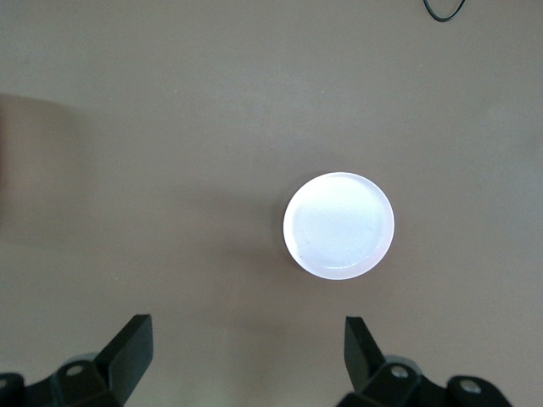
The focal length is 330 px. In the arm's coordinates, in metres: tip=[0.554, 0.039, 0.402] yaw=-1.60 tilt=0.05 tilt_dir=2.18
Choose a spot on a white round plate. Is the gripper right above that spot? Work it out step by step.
White round plate: at (339, 225)
Where the gripper would land: (274, 205)
Error right in the picture ≈ 0.112 m
Error up in the picture ≈ -0.037 m
Picture right, in the arm's axes = (cos(yaw), sin(yaw)) = (cos(-1.60), sin(-1.60)) = (-0.029, -1.000)
Picture up, in the arm's axes = (-sin(yaw), cos(yaw)) = (1.000, -0.029)
Move = error right * picture right + error up * picture up = 0.112 * (-0.029, -1.000) + (-0.037) * (1.000, -0.029) = (-0.040, -0.111) m
Target = tip + move = (0.554, 0.039) + (-0.040, -0.111) = (0.514, -0.072) m
Distance to move = sqrt((-0.040)^2 + (-0.111)^2) = 0.118 m
Lined up (within 0.02 m)? 0.118 >= 0.02, so no
